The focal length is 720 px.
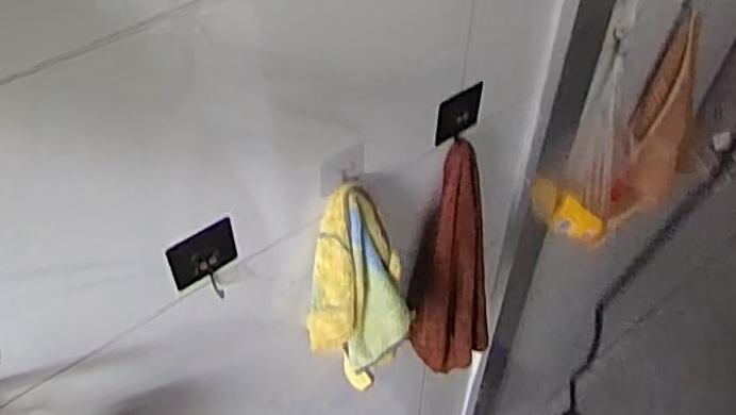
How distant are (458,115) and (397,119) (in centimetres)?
9.7

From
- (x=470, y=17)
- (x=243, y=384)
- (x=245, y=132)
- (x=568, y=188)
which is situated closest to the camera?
(x=245, y=132)

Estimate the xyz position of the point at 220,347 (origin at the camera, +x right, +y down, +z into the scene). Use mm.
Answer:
(-174, 165, 850)

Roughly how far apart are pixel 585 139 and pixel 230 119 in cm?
59.4

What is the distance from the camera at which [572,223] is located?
112.2cm

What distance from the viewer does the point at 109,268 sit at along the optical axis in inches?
25.69

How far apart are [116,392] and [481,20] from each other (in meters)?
0.545

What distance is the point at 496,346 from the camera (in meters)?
1.405

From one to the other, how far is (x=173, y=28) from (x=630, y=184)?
874 millimetres

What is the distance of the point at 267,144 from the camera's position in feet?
2.105

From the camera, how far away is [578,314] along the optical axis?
1.453 metres

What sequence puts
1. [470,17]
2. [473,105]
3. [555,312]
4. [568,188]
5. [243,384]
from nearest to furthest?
[470,17] < [473,105] < [243,384] < [568,188] < [555,312]

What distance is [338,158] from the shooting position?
724 mm

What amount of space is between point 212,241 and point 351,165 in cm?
16.5

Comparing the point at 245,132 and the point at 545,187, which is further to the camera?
the point at 545,187

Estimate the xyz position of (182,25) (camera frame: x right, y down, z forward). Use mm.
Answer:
(-131, -129, 510)

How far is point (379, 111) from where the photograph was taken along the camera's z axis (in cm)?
71.8

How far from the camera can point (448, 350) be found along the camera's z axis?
109.8cm

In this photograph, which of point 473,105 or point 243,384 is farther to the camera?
point 243,384

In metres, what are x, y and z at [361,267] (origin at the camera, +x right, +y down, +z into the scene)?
(-0.008, 0.067, 0.801)

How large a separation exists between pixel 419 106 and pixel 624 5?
350mm

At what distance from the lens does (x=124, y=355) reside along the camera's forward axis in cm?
74.3
